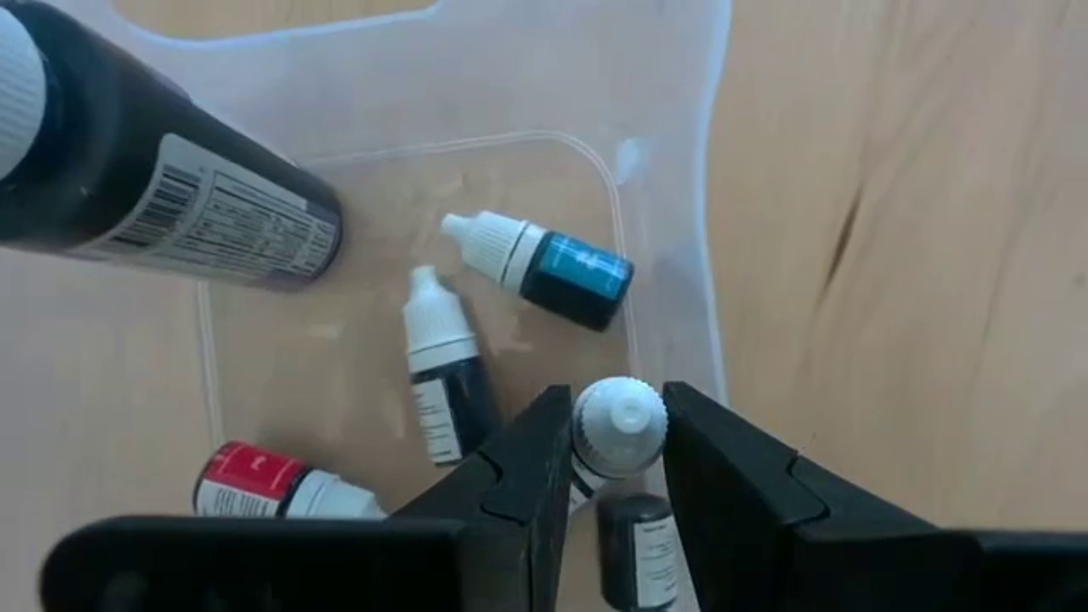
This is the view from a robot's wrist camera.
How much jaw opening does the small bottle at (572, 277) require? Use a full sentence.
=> In reality, the small bottle at (572, 277) is 18 millimeters wide.
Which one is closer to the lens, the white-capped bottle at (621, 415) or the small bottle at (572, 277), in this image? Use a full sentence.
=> Between the white-capped bottle at (621, 415) and the small bottle at (572, 277), the one that comes first in depth is the white-capped bottle.
